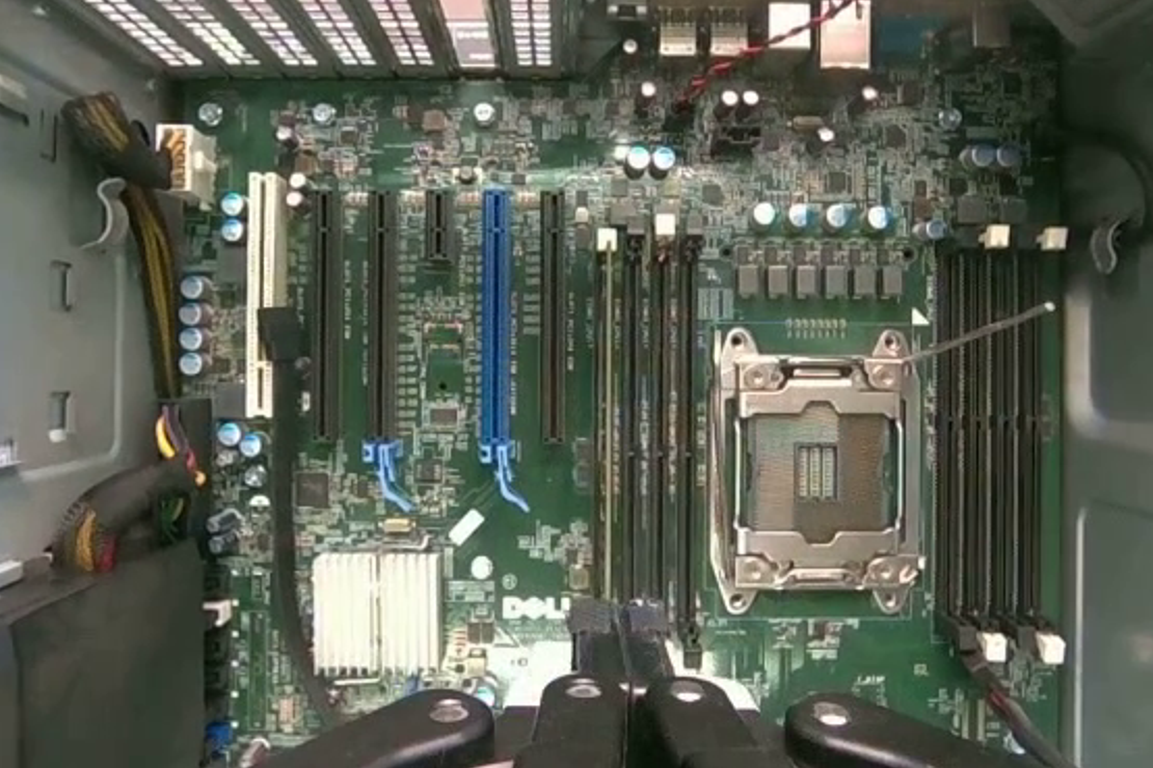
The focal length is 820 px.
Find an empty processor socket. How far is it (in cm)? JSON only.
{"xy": [815, 465], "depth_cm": 29.7}
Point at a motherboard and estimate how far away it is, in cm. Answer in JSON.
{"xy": [458, 382], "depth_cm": 30.0}
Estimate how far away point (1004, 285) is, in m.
0.297
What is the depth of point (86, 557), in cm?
22.8
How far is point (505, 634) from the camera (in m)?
0.298
